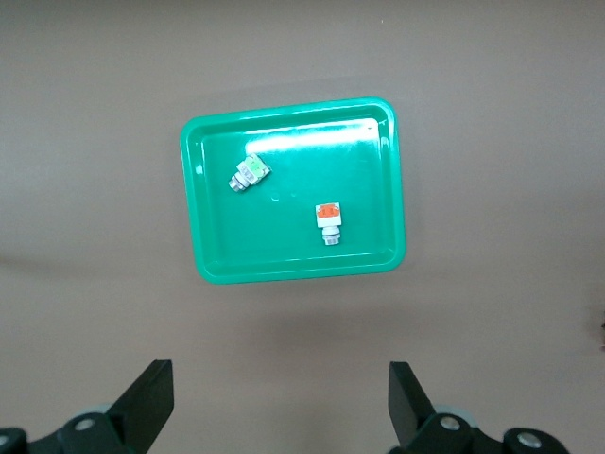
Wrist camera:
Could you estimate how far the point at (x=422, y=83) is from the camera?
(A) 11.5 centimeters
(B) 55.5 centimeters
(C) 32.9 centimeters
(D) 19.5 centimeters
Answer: B
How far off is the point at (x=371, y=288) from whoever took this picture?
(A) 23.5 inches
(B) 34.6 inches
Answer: A
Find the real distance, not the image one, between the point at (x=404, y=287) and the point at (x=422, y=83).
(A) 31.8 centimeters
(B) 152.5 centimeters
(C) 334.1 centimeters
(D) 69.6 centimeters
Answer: A
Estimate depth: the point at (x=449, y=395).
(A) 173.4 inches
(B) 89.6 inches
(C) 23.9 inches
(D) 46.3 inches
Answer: C
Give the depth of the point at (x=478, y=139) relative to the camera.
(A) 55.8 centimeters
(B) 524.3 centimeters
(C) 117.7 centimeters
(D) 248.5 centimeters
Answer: A
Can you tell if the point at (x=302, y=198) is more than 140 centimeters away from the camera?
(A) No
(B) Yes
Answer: A
